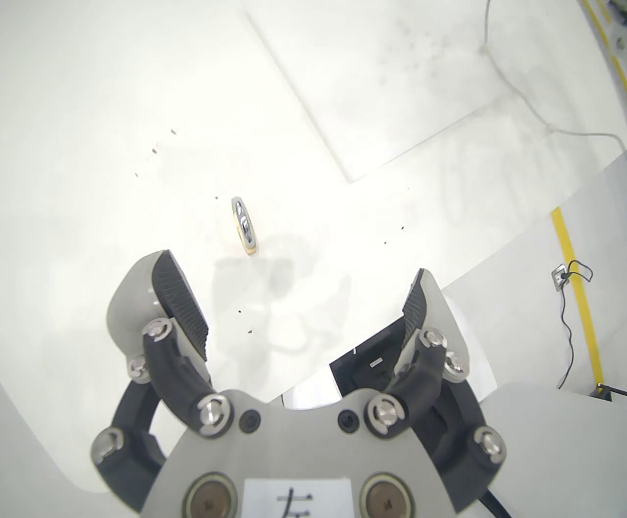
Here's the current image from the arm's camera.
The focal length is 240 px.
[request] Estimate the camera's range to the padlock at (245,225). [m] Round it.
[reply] 0.20 m.
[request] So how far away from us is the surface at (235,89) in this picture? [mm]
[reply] 210 mm.
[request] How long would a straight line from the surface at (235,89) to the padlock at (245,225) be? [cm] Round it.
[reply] 13 cm.
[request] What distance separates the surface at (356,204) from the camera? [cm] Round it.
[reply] 24 cm.
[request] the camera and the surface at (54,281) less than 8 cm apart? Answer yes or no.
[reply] No.
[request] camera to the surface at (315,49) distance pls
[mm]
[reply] 226 mm.
